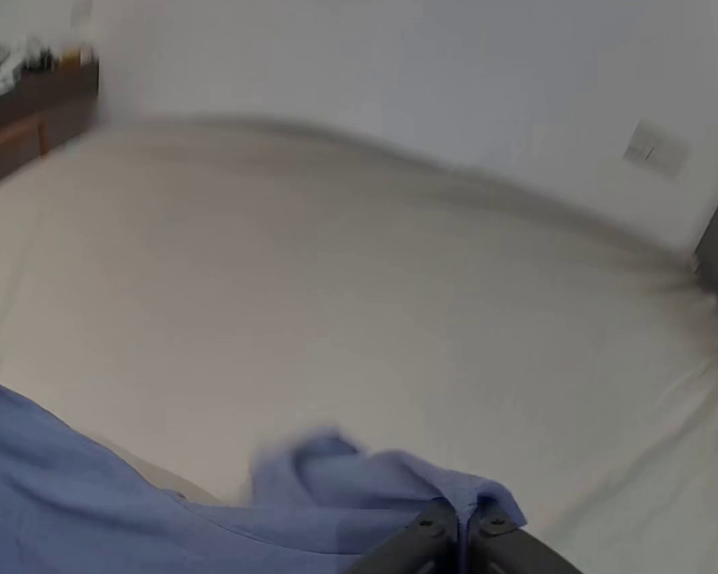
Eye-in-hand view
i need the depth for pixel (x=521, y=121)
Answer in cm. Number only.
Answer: 90.9
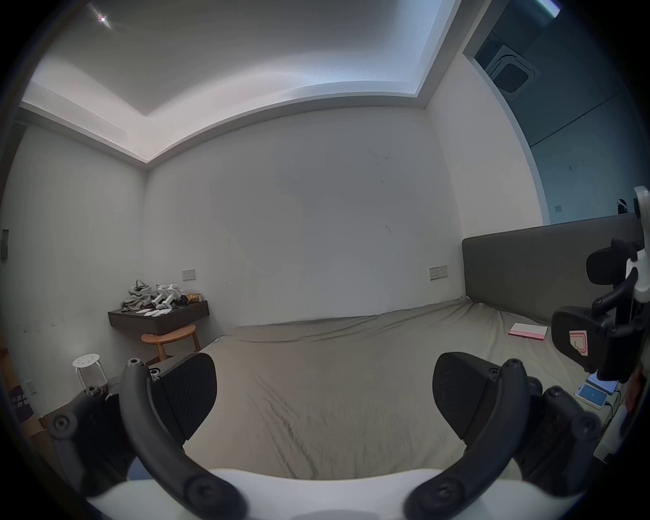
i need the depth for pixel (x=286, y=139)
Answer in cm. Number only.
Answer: 146.1
